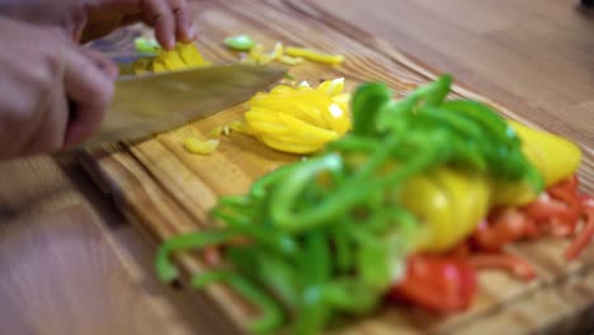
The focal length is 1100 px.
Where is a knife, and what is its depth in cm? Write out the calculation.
Pixel: (177, 99)
Endpoints: (80, 145), (283, 69)
Apparent size = √((283 - 80)² + (145 - 69)²) = 217 px
Real size ≈ 16.7 cm
Depth = focal length × real size / apparent size = 1100 × 16.7 / 217 = 84.7 cm
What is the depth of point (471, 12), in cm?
115.9
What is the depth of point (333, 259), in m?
0.691
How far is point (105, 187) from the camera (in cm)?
81.4
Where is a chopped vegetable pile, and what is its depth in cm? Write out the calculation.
Pixel: (168, 57)
Endpoints: (135, 62), (210, 62)
Apparent size = 210 - 135 = 75 px
Real size ≈ 6.4 cm
Depth = focal length × real size / apparent size = 1100 × 6.4 / 75 = 93.9 cm
